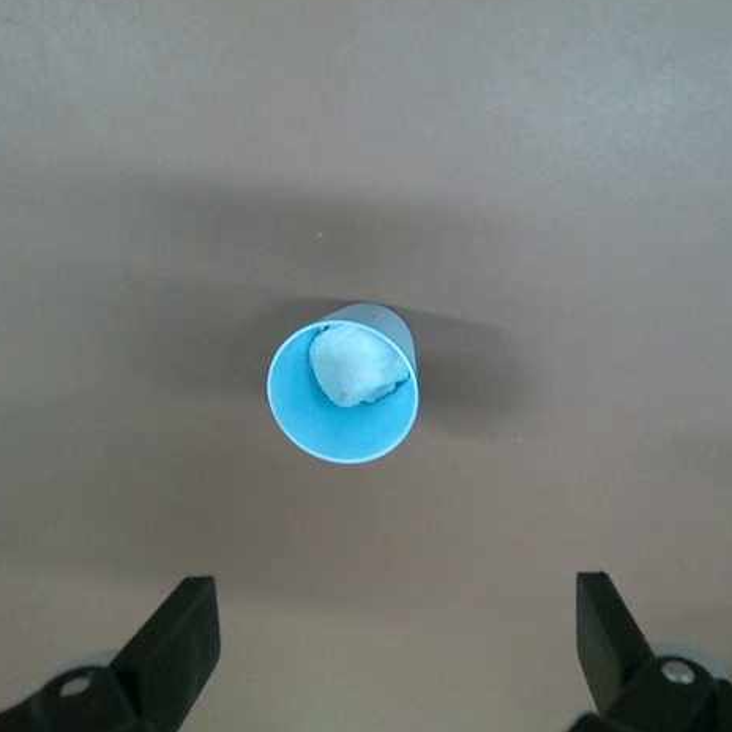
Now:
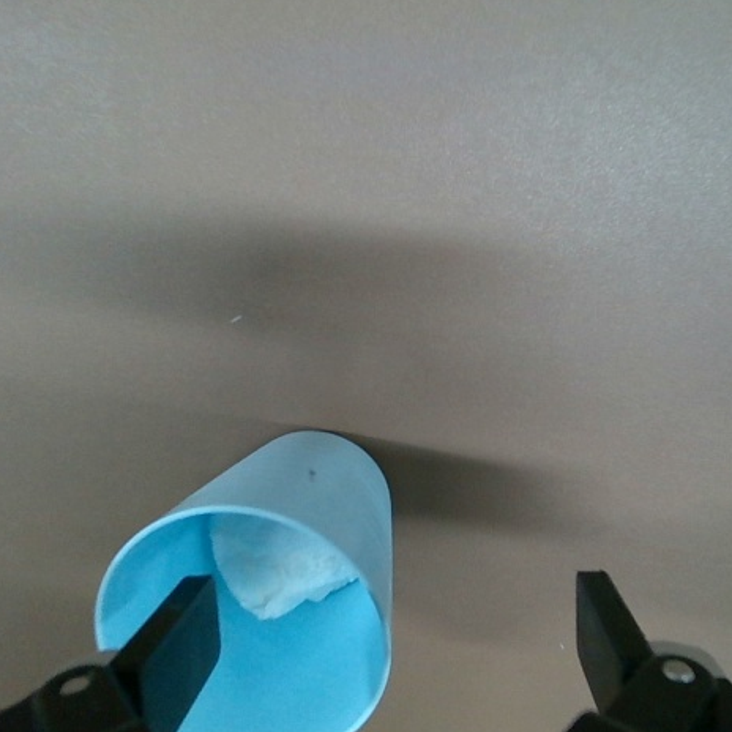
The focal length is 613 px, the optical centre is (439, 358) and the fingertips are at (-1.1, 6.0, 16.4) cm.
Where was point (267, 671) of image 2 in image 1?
[349, 426]
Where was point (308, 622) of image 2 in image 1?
[368, 407]
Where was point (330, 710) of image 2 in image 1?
[380, 442]
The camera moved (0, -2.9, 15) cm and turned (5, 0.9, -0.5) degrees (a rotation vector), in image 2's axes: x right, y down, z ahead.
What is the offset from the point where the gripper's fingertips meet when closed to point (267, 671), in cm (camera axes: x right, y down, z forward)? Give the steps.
Match in image 1: (349, 426)
Lens distortion: small
Corrected for the turn = (349, 426) rotated by (-5, -0.9, 0.5) degrees = (337, 480)
Disparity in y = 480 − 671 = -191 px
Pixels from centre = 480 − 358 = 122 px
Depth = (focal length × move down − pixels from centre × move ahead) ÷ disparity = (613 × (-2.9) − 122 × 15) ÷ (-191) = (-1777.7 − 1830) ÷ (-191) = -3607.7 ÷ (-191) = 18.9 cm
Right of the camera = (x − centre x) × depth ÷ focal length = (267 − 439) × 18.9 ÷ 613 = -5.3 cm
Down from the camera = (y − centre y) × depth ÷ focal length = (671 − 358) × 18.9 ÷ 613 = 9.7 cm
From the fingertips = (right, down, depth) − fingertips = (-5.3, 9.7, 18.9) − (-1.1, 6.0, 16.4) = (-4.2, 3.7, 2.5) cm
Would closing now pinch that exact spot? no
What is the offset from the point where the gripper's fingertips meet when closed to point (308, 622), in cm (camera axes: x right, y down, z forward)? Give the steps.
Match in image 1: (368, 407)
Lens distortion: small
Corrected for the turn = (368, 407) rotated by (-5, -0.9, 0.5) degrees = (357, 461)
Disparity in y = 461 − 622 = -161 px
Pixels from centre = 461 − 358 = 103 px
Depth = (focal length × move down − pixels from centre × move ahead) ÷ disparity = (613 × (-2.9) − 103 × 15) ÷ (-161) = (-1777.7 − 1545) ÷ (-161) = -3322.7 ÷ (-161) = 20.6 cm
Right of the camera = (x − centre x) × depth ÷ focal length = (308 − 439) × 20.6 ÷ 613 = -4.4 cm
Down from the camera = (y − centre y) × depth ÷ focal length = (622 − 358) × 20.6 ÷ 613 = 8.9 cm
From the fingertips = (right, down, depth) − fingertips = (-4.4, 8.9, 20.6) − (-1.1, 6.0, 16.4) = (-3.3, 2.9, 4.2) cm
Would closing now pinch that exact spot? no
